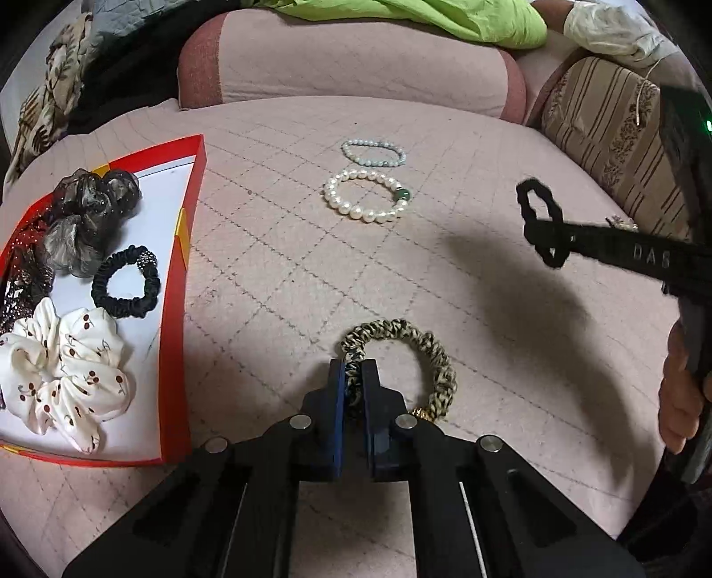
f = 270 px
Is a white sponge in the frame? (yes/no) no
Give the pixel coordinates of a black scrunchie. (127, 285)
